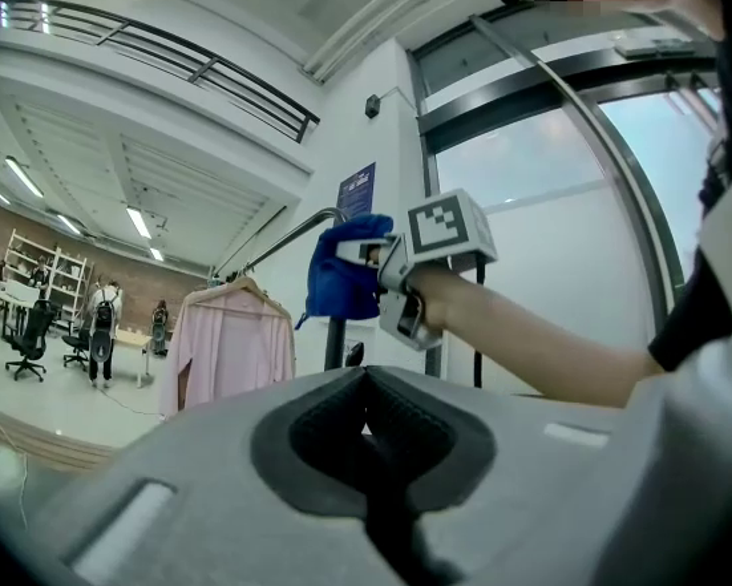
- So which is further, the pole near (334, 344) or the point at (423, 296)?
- The pole near (334, 344) is deeper.
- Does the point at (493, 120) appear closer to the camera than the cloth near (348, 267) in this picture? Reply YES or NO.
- NO.
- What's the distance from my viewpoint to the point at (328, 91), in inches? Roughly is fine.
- Looks like 87 in.
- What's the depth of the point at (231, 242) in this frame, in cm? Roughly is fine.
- Depth: 328 cm.
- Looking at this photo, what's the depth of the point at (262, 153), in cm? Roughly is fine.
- 133 cm, roughly.
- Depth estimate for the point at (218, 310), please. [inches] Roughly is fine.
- Roughly 28 in from the viewpoint.
